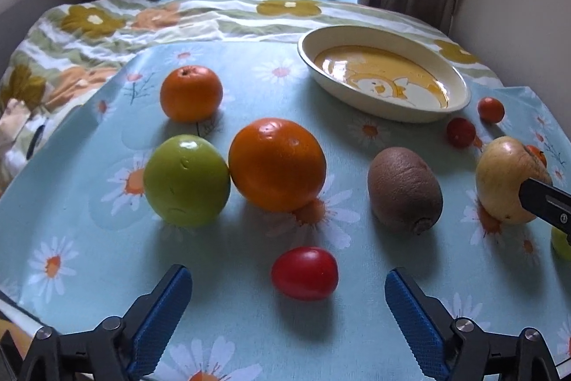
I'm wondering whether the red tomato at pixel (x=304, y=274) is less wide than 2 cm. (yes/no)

No.

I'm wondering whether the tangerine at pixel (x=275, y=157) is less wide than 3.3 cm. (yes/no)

No.

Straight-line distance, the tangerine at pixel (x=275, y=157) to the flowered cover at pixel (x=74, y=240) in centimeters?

Around 16.4 cm.

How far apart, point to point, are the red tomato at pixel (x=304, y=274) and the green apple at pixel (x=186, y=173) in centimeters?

Around 7.9 cm.

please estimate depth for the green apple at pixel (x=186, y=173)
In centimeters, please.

Around 13.3 cm.

